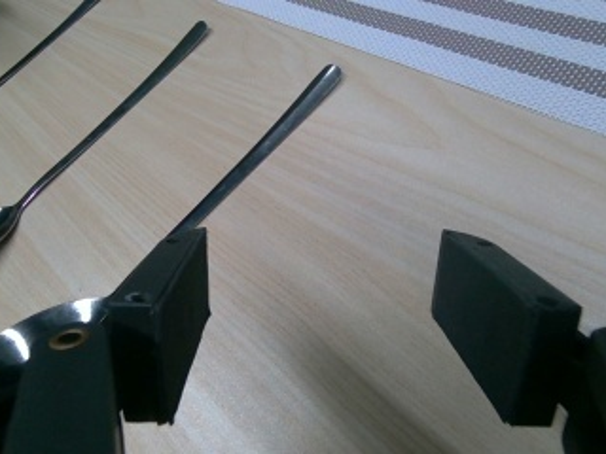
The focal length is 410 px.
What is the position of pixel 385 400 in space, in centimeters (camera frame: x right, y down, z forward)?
(2.3, 5.0, 11.9)

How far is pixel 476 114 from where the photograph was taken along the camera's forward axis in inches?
6.12

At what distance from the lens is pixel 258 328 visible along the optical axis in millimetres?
137

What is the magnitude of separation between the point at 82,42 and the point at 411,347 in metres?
0.255

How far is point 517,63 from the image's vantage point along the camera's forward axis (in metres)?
0.161

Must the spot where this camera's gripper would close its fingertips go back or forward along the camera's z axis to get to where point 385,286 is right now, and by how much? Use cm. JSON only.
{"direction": "forward", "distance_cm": 2.1}

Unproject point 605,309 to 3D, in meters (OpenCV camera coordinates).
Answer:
(0.083, 0.023, 0.117)

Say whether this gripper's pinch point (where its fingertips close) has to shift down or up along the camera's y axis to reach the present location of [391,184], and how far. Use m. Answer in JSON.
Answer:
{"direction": "up", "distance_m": 0.022}

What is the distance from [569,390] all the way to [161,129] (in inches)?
7.13

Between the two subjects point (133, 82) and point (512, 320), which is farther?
point (133, 82)

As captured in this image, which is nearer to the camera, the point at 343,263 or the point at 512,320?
the point at 512,320

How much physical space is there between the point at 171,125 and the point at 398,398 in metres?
0.151

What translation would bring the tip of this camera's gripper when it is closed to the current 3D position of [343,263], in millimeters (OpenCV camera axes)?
(11, 6, 28)

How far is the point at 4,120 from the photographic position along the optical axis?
228mm

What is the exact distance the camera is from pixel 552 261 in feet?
0.414

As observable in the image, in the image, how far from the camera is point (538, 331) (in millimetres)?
68

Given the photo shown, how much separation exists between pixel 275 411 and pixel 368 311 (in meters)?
0.042

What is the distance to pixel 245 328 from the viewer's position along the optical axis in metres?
0.138

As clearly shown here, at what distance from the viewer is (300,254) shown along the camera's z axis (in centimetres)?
14.6

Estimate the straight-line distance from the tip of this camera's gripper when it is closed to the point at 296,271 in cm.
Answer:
3.2

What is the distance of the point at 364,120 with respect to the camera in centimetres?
16.7

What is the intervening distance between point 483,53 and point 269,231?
0.365ft

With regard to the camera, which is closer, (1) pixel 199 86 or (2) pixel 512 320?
(2) pixel 512 320

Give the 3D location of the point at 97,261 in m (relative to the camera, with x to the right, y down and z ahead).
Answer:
(-0.085, 0.015, 0.166)

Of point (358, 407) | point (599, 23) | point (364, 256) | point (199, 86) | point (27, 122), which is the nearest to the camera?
point (358, 407)

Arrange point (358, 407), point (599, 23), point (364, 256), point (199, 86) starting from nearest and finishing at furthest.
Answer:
point (358, 407), point (364, 256), point (599, 23), point (199, 86)
